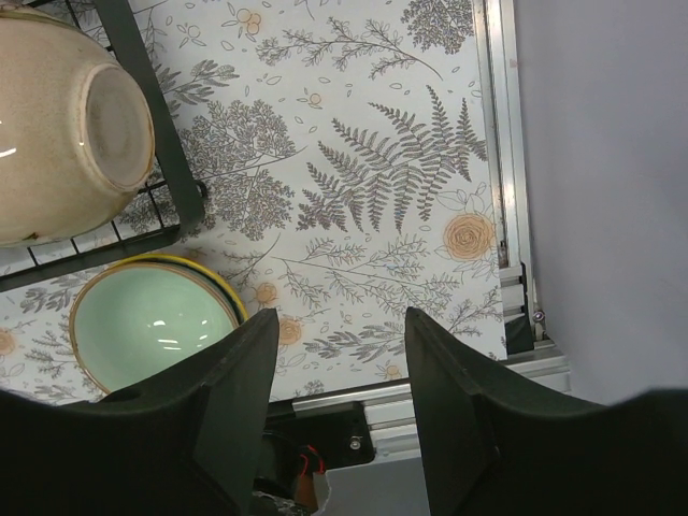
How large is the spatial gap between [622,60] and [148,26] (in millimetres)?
293

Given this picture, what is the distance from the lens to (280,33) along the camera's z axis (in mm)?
291

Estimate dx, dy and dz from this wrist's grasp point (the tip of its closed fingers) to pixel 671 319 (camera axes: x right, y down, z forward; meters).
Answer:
(0.170, 0.010, 0.067)

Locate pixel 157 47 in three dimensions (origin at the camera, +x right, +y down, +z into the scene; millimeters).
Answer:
(-131, -151, 294)

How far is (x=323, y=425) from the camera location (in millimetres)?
404

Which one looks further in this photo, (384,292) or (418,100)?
(384,292)

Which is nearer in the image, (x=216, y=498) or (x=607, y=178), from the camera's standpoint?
(x=216, y=498)

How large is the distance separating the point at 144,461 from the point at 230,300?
0.251 metres

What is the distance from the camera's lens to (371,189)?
328 mm

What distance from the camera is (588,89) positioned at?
0.803 ft

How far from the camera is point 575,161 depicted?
0.921ft

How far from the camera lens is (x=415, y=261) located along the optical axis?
349 millimetres

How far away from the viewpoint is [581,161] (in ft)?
0.894

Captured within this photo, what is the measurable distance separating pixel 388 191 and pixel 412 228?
0.036 m

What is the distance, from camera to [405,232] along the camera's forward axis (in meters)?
0.340

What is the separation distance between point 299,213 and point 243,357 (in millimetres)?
244

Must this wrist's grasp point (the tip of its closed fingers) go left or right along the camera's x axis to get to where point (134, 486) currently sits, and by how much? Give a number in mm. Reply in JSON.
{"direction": "left", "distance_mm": 26}

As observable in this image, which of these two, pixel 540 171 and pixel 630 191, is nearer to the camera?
pixel 630 191

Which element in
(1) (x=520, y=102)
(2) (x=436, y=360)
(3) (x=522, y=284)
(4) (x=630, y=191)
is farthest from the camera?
(3) (x=522, y=284)

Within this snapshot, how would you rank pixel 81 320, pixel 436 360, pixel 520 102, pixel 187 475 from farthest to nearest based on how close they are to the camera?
1. pixel 520 102
2. pixel 81 320
3. pixel 436 360
4. pixel 187 475

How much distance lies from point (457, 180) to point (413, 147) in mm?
43

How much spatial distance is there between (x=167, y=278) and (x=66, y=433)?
0.909 ft

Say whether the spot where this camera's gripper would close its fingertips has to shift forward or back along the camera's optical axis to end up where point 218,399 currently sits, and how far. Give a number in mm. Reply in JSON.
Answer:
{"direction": "back", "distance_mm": 69}

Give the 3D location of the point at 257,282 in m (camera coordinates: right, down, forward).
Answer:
(-0.073, 0.016, 0.355)

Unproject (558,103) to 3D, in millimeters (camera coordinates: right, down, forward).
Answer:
(146, -109, 286)

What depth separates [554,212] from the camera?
13.20 inches

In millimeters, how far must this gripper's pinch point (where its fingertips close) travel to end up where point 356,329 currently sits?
225
